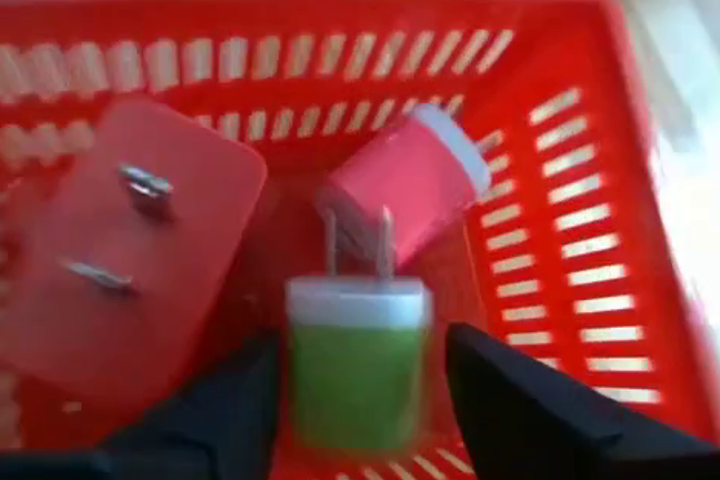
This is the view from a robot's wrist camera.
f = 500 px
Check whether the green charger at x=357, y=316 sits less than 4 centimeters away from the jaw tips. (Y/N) Y
